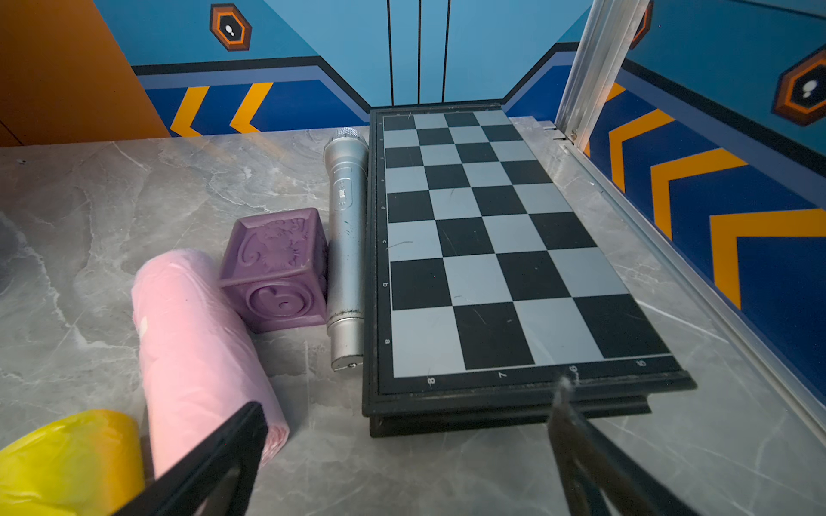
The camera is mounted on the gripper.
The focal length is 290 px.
If this photo were converted to a disparity image with closer points shown lighter, which would be lighter, the pink roll or the grey microphone? Format: JSON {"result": "the pink roll"}
Plotting raw top-origin pixel (x, y) centers on a standard y-up chart, which point sits nearer the chart's top, the grey microphone or the pink roll? Format: JSON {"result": "the pink roll"}
From the point of view of a person staring straight into this camera, is the pink roll toward their right or left? Format: JSON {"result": "right"}
Does a tool sliding straight from the pink roll to the grey microphone move toward the image's left edge? Format: JSON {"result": "no"}
If the grey microphone were reflected across the gripper in the camera view, which side of the gripper would it end up on, left or right? Format: JSON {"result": "right"}
If a plan requires the purple cube near column 273, row 267 to be right of the gripper in the camera view, is that requirement met? Format: JSON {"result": "no"}
